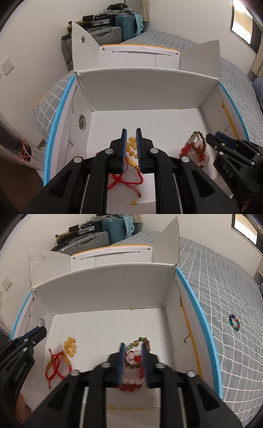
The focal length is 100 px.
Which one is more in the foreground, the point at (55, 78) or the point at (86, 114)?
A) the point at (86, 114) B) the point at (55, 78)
A) the point at (86, 114)
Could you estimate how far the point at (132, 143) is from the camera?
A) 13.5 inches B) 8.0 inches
B) 8.0 inches
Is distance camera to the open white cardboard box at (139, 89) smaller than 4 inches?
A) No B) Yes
A) No
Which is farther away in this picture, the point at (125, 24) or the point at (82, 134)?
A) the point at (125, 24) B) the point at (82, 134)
A) the point at (125, 24)
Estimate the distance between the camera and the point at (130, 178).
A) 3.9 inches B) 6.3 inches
B) 6.3 inches
